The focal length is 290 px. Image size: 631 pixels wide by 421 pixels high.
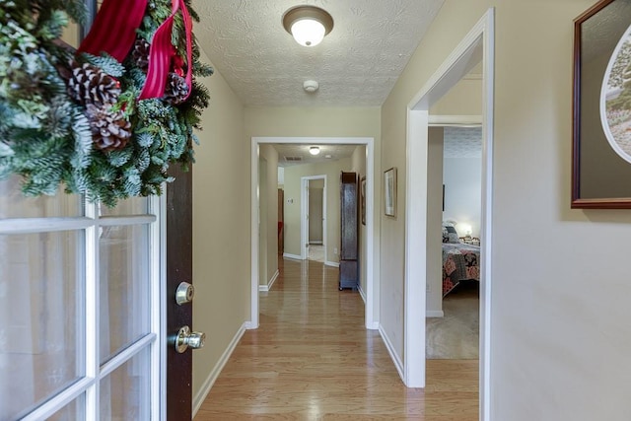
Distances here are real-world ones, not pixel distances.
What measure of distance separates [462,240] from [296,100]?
5018 mm

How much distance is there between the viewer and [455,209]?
6.82m

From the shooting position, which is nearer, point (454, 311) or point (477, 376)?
point (477, 376)

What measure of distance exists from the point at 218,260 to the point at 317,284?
9.75 ft

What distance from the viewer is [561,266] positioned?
799mm

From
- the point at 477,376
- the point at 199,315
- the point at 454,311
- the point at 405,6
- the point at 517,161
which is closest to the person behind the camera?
the point at 517,161

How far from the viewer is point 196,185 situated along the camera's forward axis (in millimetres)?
1900

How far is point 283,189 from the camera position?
7836mm

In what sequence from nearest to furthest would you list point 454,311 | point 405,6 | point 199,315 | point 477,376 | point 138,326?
point 138,326, point 405,6, point 199,315, point 477,376, point 454,311

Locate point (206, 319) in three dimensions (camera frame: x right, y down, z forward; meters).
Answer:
(-0.78, 0.78, 2.07)

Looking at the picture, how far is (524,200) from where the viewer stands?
947 mm

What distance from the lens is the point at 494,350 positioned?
1.09 m

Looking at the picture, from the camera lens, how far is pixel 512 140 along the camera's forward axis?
101cm

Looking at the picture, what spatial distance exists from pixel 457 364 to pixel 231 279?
7.00 feet

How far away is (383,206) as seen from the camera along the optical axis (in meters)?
3.03

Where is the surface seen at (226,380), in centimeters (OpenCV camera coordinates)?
(-70, 132, 225)

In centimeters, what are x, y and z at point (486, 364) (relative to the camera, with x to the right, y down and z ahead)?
(66, 60, 112)

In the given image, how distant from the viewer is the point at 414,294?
6.91 feet

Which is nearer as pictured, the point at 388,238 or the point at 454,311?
the point at 388,238

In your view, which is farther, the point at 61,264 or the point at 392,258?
the point at 392,258

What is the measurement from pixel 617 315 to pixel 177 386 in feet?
3.90

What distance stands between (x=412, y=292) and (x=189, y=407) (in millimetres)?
1592

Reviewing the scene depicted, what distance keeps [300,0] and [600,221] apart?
1.59 meters
